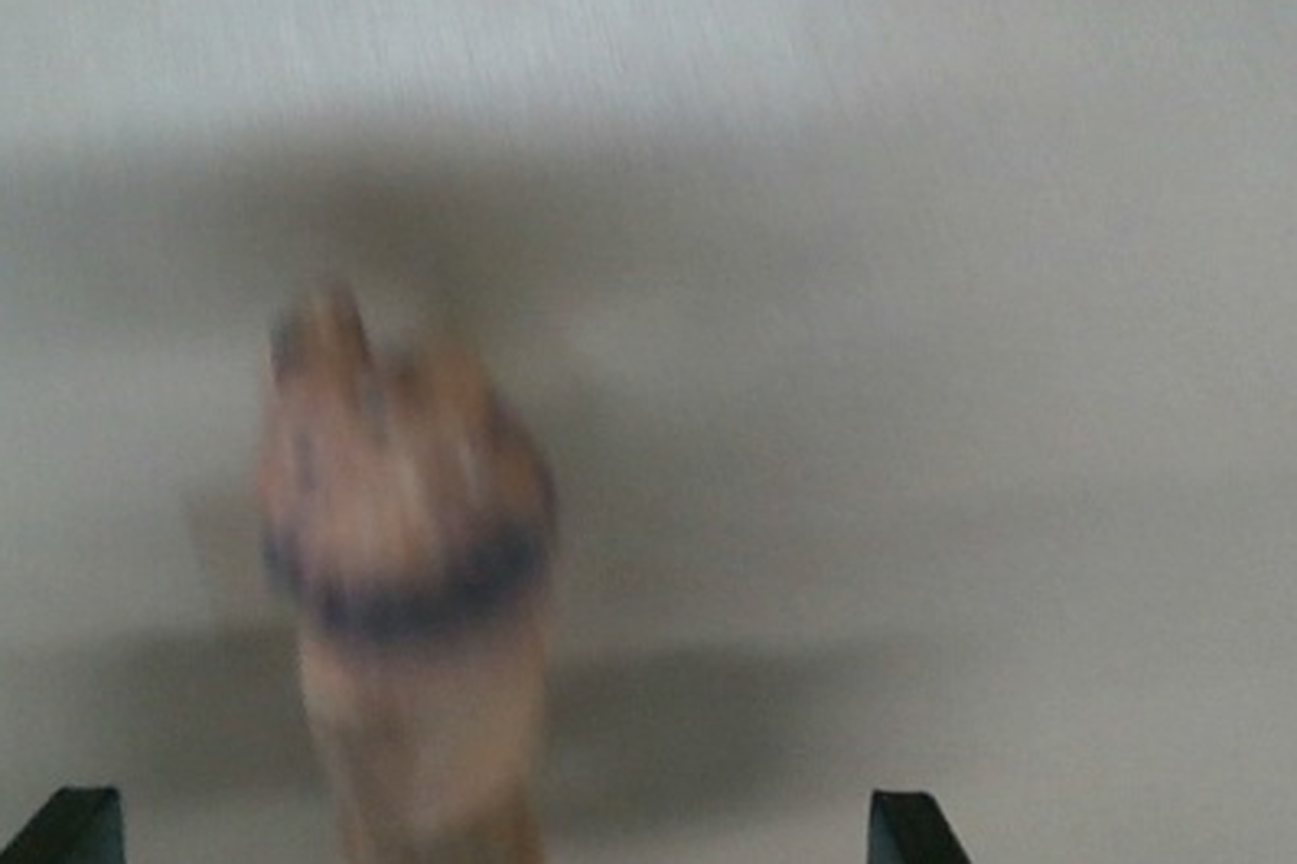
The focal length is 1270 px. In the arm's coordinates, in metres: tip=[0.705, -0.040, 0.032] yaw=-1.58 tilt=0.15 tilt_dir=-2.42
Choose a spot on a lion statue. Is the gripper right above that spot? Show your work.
Lion statue: pixel (412, 643)
Spot straight below the gripper: (499, 795)
Gap right in the image ≈ -0.010 m
Gap up in the image ≈ 0.029 m
Image right, in the arm's axes = (cos(yaw), sin(yaw)) = (cos(-1.58), sin(-1.58)) = (-0.009, -1.000)
Image up, in the arm's axes = (-sin(yaw), cos(yaw)) = (1.000, -0.009)
Move = gap right × image right + gap up × image up = -0.010 × (-0.009, -1.000) + 0.029 × (1.000, -0.009) = (0.029, 0.010) m
New position = tip + move = (0.705, -0.040) + (0.029, 0.010) = (0.734, -0.030) m
Distance to move = √(0.029² + 0.010²) = 0.031 m
Lined up (within 0.02 m)? 0.031 ≥ 0.02, so no
